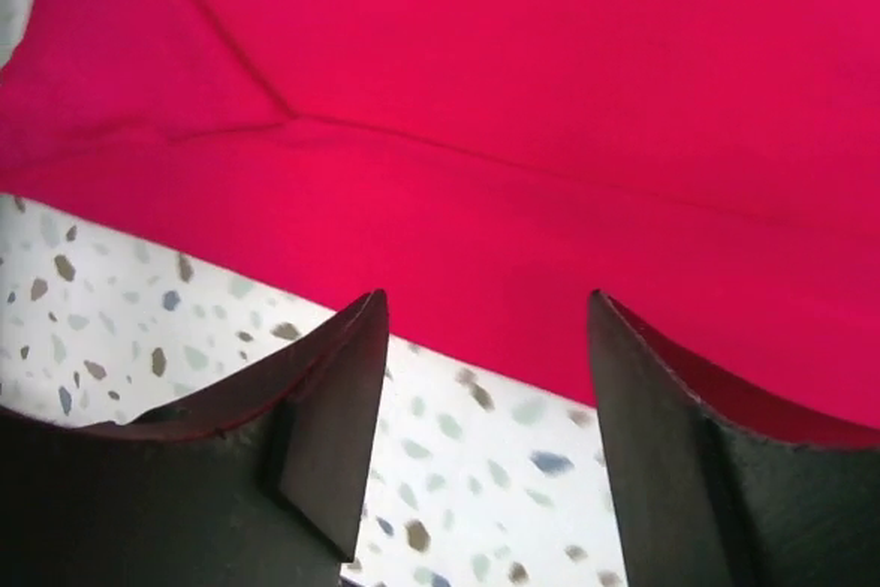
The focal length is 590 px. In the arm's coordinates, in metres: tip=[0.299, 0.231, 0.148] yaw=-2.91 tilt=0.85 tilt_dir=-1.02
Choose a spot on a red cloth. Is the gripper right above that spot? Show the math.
Red cloth: at (497, 93)
Going straight down, the gripper lands at: (587, 253)
Gap right in the image ~ -0.042 m
Gap up in the image ~ 0.075 m
Image right, in the arm's axes = (cos(yaw), sin(yaw)) = (cos(-2.91), sin(-2.91)) = (-0.973, -0.230)
Image up, in the arm's axes = (-sin(yaw), cos(yaw)) = (0.230, -0.973)
Move = gap right * image right + gap up * image up = -0.042 * (-0.973, -0.230) + 0.075 * (0.230, -0.973) = (0.058, -0.063) m
Target = tip + move = (0.299, 0.231) + (0.058, -0.063) = (0.357, 0.168) m
Length of the move = sqrt(0.058**2 + (-0.063)**2) = 0.086 m
Lined up (within 0.02 m)? 0.086 >= 0.02, so no
